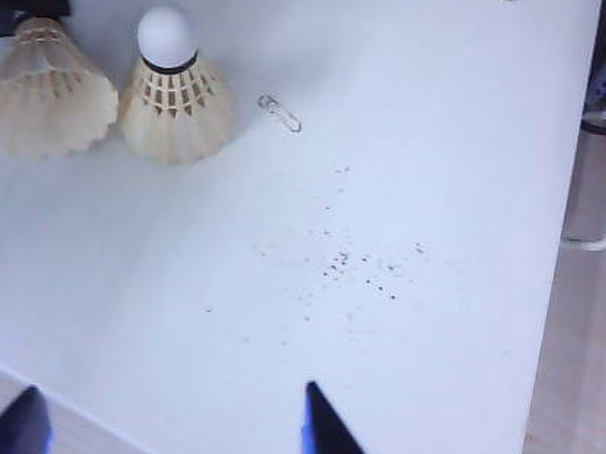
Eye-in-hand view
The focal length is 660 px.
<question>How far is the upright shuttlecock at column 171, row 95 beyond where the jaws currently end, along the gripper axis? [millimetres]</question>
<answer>205 mm</answer>
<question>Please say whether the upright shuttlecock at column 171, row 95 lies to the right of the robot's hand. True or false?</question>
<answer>false</answer>
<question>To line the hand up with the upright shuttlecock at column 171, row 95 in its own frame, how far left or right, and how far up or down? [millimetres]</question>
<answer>28 mm left; 61 mm down</answer>
